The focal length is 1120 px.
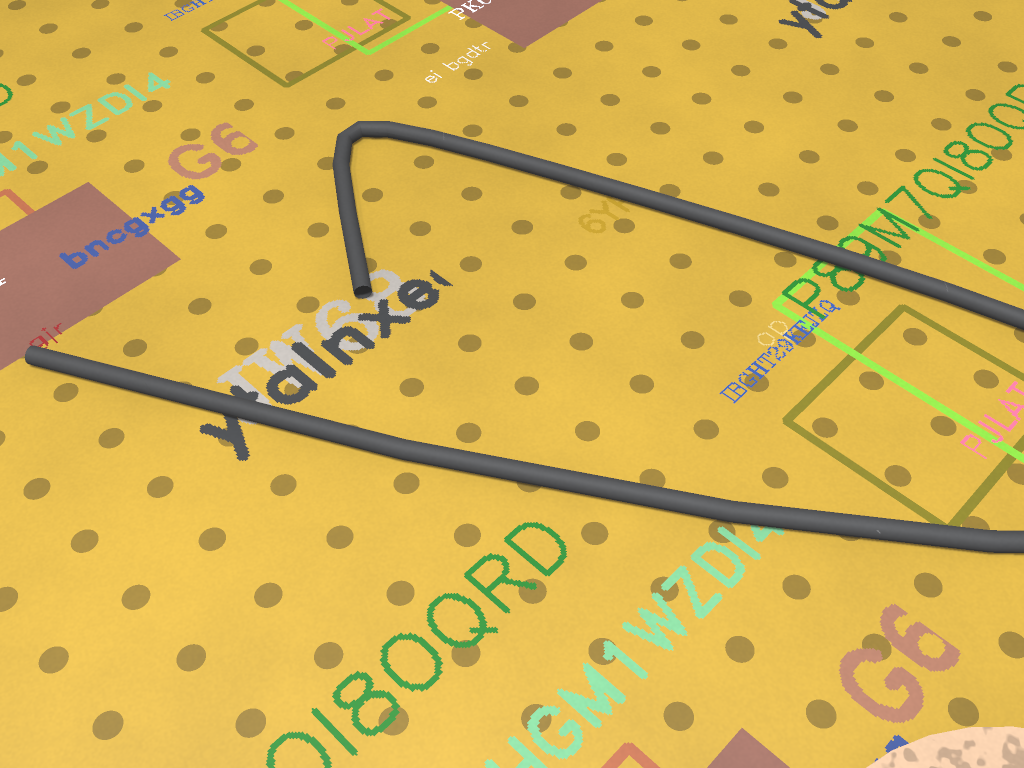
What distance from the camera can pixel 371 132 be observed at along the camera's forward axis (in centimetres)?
30.2

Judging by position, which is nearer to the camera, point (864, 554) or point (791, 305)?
point (864, 554)

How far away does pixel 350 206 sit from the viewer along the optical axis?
0.923 ft

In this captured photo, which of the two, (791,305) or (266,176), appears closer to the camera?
(791,305)

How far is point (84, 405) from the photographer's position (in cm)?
24.7

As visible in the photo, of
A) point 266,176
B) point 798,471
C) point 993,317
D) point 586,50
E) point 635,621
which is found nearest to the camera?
point 635,621

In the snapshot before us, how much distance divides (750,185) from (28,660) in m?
0.20

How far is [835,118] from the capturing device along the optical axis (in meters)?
0.31

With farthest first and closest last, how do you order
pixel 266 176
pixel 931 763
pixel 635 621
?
pixel 266 176 → pixel 635 621 → pixel 931 763

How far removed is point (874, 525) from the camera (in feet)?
0.73

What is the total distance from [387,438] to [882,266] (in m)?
0.12

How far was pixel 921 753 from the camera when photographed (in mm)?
193

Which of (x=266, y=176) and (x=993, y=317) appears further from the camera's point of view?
(x=266, y=176)

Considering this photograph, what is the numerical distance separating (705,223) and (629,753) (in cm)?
13.6

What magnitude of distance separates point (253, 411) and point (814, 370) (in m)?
0.12

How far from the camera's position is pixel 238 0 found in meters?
0.35

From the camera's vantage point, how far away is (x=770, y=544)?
0.22m

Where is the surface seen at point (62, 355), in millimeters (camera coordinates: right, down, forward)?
(-100, -6, 251)

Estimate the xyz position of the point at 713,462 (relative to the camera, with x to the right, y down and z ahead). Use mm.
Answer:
(42, 17, 237)

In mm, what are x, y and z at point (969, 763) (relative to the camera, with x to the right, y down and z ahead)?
(78, 65, 192)

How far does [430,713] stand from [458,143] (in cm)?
15.5

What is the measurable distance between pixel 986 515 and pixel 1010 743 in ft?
0.16

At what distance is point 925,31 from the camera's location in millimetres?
334
